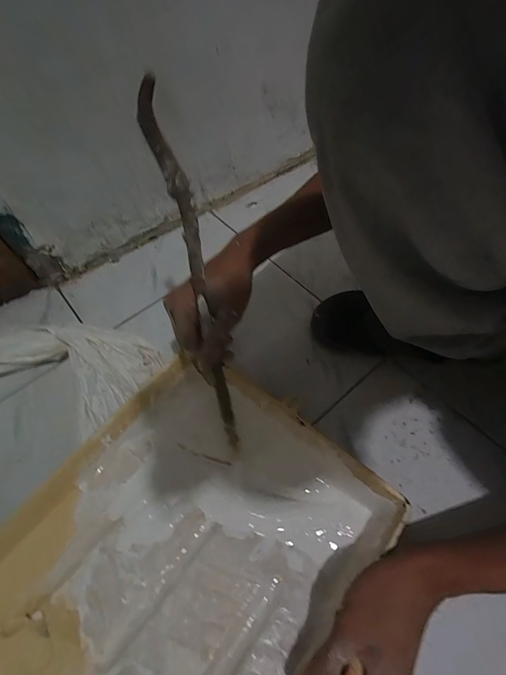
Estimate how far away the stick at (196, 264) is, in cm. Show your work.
Edge pixels: (139, 88), (236, 441)
Actual size ≈ 32.9 cm
Size in the image = sqrt((236 - 139)^2 + (441 - 88)^2) = 366 px
Focal length ≈ 340 px
Depth = focal length * actual size / size in the image = 340 * 32.9 / 366 = 30.6 cm
